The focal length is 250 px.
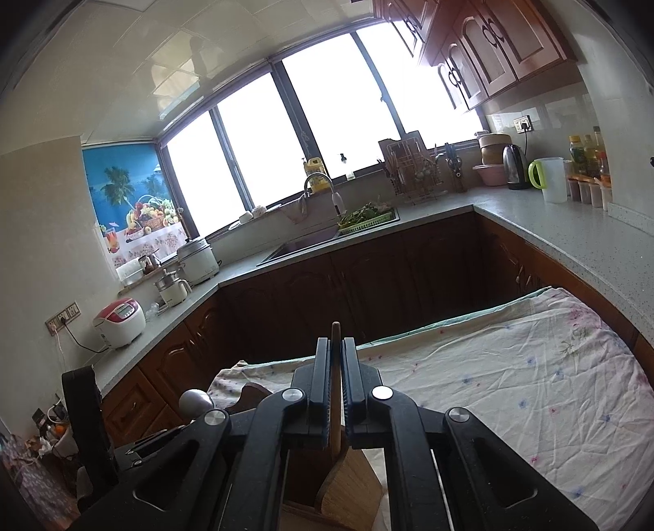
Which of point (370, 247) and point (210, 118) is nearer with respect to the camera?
point (370, 247)

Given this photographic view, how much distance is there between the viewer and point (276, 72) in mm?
1424

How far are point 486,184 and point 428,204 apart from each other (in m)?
0.425

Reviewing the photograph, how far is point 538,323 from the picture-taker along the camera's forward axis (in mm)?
310

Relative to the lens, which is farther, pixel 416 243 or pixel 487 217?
pixel 416 243

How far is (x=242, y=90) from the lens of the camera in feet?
5.054

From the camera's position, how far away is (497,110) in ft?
3.468

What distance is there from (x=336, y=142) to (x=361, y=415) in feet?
6.069

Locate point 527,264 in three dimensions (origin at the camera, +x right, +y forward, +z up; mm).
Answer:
(563, 567, 45)

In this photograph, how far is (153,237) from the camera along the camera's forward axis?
164.1 centimetres

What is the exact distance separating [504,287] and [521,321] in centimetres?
57.6

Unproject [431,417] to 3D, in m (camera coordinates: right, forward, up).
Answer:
(0.032, 0.070, -0.045)

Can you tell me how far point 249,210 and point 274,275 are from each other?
0.949 m

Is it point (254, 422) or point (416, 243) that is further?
point (416, 243)

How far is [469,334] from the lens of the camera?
37.8cm

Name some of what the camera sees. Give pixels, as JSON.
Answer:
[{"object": "wooden utensil", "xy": [336, 331]}]

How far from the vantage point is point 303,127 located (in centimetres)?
160.0

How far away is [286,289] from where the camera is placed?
1301 millimetres
